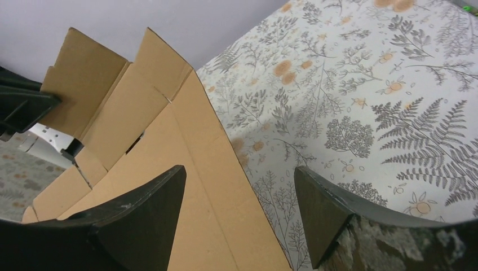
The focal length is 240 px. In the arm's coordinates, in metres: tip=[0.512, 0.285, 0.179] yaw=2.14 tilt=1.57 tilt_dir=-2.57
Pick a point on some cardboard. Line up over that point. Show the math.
Cardboard: pixel (127, 99)
Going straight down, the gripper lands at: (337, 239)
Error right in the picture ≈ -0.153 m
Error up in the picture ≈ 0.143 m
Picture right, in the arm's axes = (cos(yaw), sin(yaw)) = (cos(2.14), sin(2.14)) = (-0.539, 0.842)
Picture up, in the arm's axes = (-sin(yaw), cos(yaw)) = (-0.842, -0.539)
Move = error right × picture right + error up × picture up = -0.153 × (-0.539, 0.842) + 0.143 × (-0.842, -0.539) = (-0.038, -0.206) m
Goal = tip + move = (0.512, 0.285) + (-0.038, -0.206) = (0.474, 0.079) m
Length of the move = √((-0.038)² + (-0.206)²) = 0.209 m
Lined up already (within 0.02 m)? 0.209 ≥ 0.02, so no
